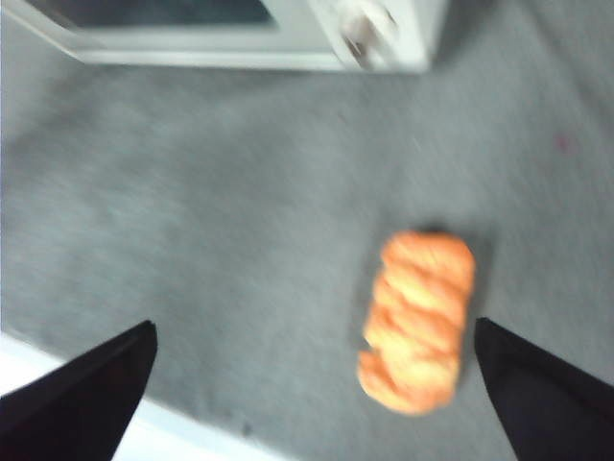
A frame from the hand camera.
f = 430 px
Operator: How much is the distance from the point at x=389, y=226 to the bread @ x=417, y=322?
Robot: approx. 7.6 cm
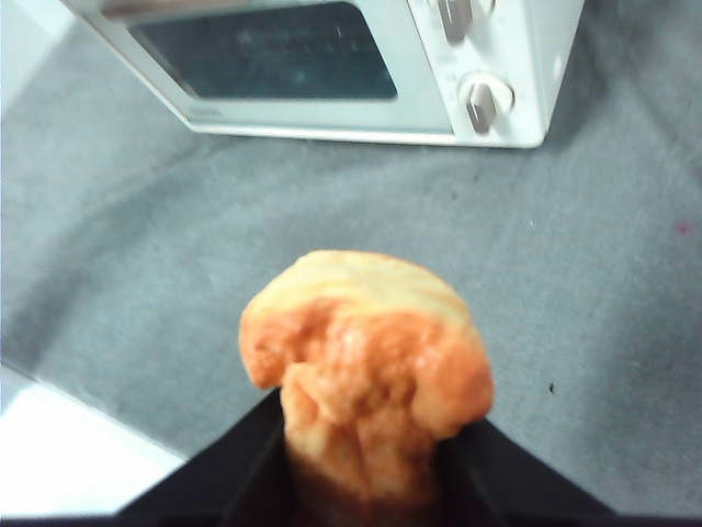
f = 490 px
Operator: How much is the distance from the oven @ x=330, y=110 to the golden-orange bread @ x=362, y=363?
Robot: approx. 36.5 cm
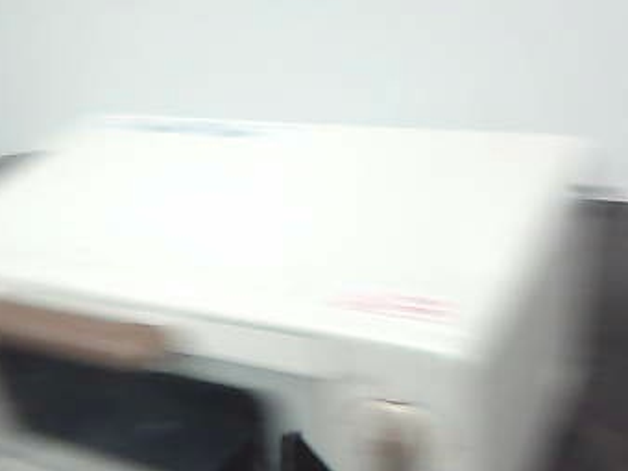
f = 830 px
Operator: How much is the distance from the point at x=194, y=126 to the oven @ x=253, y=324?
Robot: approx. 24.4 cm
